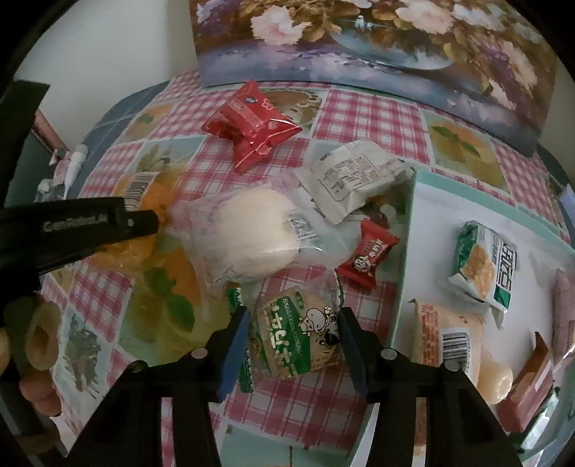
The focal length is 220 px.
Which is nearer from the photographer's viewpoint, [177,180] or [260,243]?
[260,243]

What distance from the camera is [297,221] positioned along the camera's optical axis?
4.96 inches

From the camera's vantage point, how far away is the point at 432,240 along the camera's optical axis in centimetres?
14.4

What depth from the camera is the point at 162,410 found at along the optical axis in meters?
0.119

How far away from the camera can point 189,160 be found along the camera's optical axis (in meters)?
0.209

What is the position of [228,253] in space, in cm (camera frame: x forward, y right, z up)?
(12.1, -3.5, 0.0)

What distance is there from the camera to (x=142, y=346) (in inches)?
5.52

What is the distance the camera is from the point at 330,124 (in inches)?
8.06

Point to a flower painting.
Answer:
[377, 40]

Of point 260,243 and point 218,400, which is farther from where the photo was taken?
point 260,243

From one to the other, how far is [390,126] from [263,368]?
258 mm

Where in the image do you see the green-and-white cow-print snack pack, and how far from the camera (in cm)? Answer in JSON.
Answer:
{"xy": [296, 338], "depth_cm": 11.3}

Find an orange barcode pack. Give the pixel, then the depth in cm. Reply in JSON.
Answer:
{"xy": [447, 341], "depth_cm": 8.8}

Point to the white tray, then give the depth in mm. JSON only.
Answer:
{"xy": [427, 223], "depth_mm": 149}

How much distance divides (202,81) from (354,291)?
1.338ft

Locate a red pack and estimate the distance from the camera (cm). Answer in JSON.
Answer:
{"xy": [251, 120], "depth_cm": 16.0}

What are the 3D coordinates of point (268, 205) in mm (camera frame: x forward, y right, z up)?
(126, -13, 28)

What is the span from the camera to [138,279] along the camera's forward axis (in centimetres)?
16.3

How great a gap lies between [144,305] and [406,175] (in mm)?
240

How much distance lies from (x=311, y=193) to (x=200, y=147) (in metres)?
0.147

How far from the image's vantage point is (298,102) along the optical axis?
228 millimetres

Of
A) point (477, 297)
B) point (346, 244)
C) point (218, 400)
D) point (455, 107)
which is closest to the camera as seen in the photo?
point (218, 400)

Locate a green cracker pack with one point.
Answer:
(483, 266)
